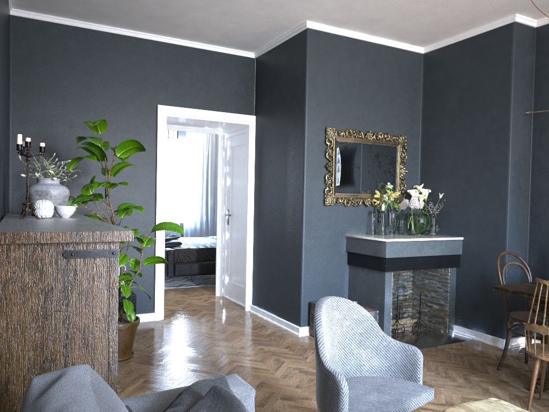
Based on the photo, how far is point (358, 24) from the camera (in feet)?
14.9

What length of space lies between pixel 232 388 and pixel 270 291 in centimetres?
339

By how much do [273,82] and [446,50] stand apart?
1.83 metres

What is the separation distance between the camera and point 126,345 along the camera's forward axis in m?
3.77

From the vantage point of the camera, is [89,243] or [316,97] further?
[316,97]

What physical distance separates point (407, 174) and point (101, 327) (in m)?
4.10

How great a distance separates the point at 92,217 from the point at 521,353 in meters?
3.84

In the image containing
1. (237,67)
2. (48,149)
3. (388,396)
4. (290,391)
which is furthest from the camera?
(237,67)

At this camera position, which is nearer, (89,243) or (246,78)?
(89,243)

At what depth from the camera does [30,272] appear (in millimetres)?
1638

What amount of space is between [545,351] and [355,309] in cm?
147

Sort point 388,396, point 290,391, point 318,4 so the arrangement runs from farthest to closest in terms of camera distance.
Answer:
point 318,4
point 290,391
point 388,396

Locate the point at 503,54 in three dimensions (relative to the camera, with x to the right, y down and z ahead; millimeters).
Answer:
(2103, -1454, 4361)

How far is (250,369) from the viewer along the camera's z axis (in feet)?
12.0

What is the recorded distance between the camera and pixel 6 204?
3.78 metres

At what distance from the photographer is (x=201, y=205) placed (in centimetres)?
1002

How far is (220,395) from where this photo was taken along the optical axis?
4.77 ft

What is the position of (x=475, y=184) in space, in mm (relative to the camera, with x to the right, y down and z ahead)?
(1956, -280, 4618)

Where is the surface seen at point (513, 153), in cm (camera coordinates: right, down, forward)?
(217, -55, 431)

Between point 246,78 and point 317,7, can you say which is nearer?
point 317,7

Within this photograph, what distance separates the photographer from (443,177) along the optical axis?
4.97m

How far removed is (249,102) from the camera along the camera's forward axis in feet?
18.1

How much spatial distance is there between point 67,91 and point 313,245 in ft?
9.24
